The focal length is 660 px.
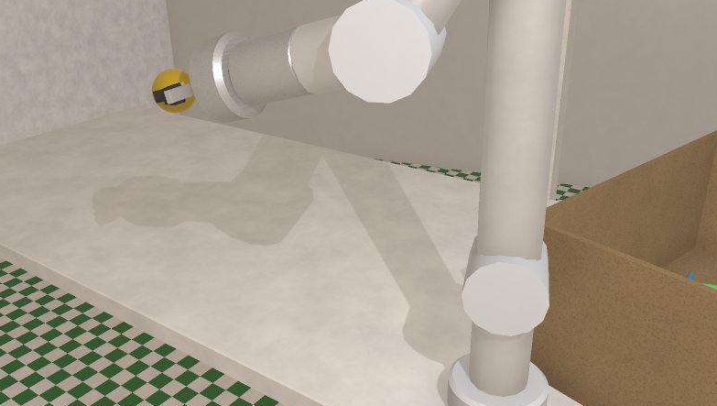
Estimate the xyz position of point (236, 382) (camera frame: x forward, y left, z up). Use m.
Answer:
(1.979, 0.366, -0.539)

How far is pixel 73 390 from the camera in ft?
6.41

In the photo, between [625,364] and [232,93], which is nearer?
[232,93]

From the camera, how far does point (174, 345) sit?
78.0 centimetres

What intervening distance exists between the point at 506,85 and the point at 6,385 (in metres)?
2.00

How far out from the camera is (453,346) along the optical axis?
732mm

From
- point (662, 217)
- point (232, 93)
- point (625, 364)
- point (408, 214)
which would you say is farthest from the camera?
point (408, 214)

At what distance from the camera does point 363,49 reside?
44.7cm

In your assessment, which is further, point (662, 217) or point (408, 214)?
point (408, 214)

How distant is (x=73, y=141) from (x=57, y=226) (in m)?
0.44

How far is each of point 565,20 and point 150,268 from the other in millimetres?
2194

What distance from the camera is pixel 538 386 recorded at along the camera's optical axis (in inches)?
24.36

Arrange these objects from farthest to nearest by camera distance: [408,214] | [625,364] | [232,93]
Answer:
[408,214] > [625,364] > [232,93]

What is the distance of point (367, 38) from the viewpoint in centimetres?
44.3

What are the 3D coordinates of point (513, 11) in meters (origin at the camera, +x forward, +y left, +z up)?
(0.471, -0.110, 0.136)

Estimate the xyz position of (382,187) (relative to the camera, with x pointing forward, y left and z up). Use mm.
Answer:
(1147, -41, 27)

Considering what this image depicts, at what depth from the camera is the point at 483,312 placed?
1.843 feet

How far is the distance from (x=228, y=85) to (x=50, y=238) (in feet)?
1.97

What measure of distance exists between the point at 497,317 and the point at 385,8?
277 mm

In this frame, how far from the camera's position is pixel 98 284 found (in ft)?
2.83

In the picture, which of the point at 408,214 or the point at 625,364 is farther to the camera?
the point at 408,214

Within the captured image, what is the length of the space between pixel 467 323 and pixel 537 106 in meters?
0.35

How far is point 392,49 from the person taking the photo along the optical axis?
0.44 meters
